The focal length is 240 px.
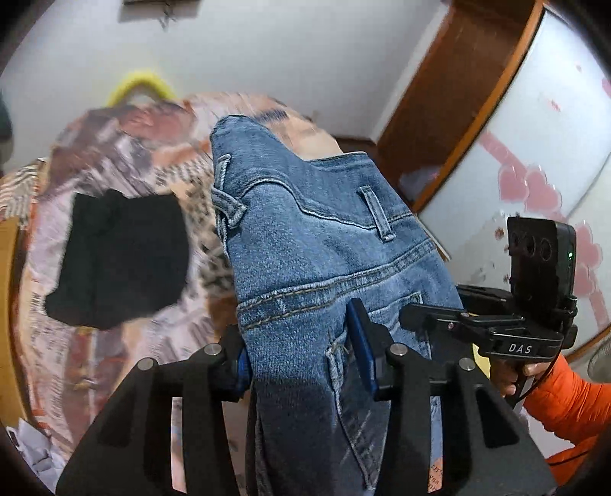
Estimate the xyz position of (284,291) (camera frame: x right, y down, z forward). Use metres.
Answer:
(-0.009, 0.018, 0.092)

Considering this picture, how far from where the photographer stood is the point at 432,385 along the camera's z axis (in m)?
0.06

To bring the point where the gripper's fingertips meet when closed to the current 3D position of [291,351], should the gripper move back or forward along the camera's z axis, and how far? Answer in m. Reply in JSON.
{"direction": "back", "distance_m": 0.047}

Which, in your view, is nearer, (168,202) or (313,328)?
(313,328)

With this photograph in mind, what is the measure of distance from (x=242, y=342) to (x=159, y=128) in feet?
1.86

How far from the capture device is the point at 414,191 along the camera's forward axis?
1.67 m

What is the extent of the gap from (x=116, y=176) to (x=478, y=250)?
4.393 ft

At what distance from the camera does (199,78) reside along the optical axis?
0.95 metres

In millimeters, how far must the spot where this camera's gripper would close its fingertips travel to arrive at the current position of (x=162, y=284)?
255

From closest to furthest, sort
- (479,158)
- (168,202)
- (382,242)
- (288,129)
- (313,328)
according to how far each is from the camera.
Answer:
(313,328), (382,242), (168,202), (288,129), (479,158)

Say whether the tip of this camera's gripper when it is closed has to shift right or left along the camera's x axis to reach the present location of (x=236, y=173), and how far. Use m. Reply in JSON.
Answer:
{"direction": "left", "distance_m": 0.037}

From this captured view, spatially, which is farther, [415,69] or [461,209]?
[415,69]

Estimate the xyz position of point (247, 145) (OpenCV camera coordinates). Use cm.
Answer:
(-3.5, -6.1, 12.9)

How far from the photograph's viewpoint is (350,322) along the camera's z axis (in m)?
0.11

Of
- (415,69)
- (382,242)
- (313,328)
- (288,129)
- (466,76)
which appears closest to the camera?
(313,328)

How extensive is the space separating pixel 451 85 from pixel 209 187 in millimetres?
2096

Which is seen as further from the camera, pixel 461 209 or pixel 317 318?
pixel 461 209

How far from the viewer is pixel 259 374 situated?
0.08 m

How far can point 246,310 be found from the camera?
89 millimetres

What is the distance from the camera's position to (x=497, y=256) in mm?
794

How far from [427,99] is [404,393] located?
229.0 cm

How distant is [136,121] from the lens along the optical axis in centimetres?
39.2

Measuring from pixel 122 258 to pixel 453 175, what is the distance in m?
1.56

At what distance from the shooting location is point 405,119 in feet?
6.03

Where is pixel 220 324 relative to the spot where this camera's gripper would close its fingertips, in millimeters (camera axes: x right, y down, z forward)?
(-96, 53, 110)

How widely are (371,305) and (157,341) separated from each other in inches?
10.04

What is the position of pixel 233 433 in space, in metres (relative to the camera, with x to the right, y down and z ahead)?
(-0.067, 0.170, 0.155)
